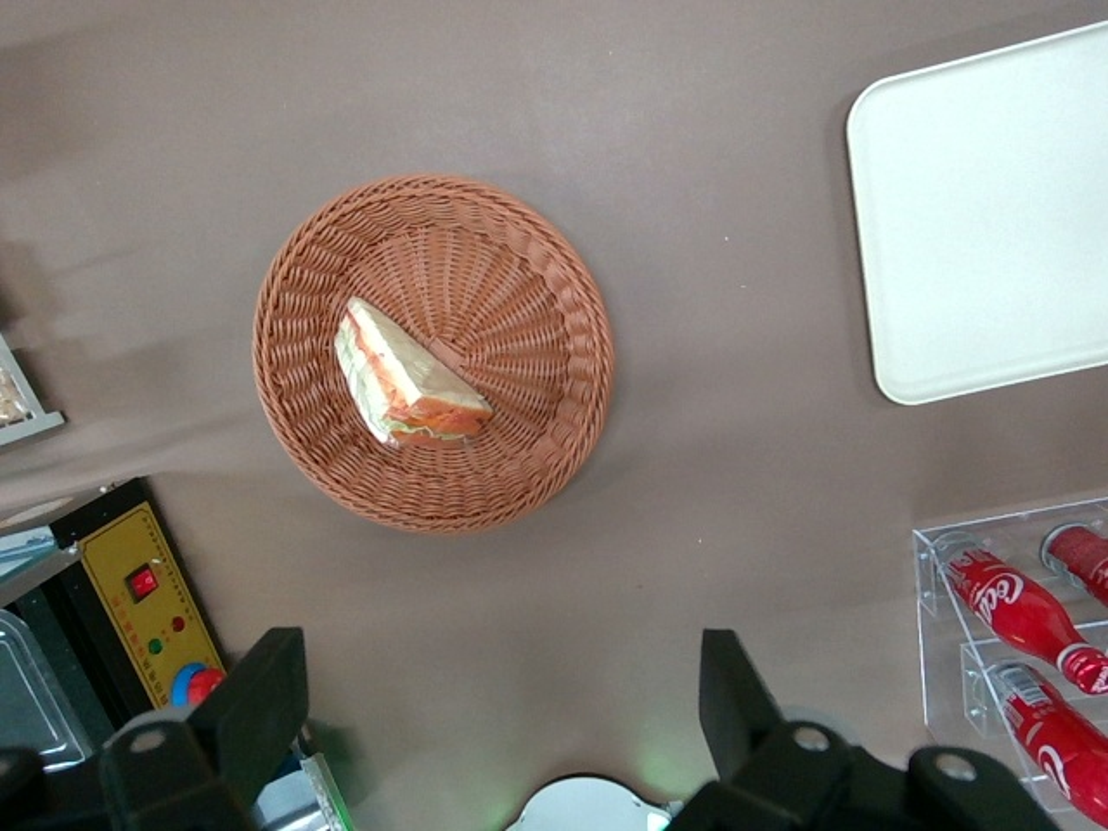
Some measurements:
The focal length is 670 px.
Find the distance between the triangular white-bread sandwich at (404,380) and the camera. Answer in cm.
The depth of the triangular white-bread sandwich at (404,380) is 48.2 cm.
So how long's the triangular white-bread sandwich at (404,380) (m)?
The true length of the triangular white-bread sandwich at (404,380), not its pixel size, is 0.135 m.
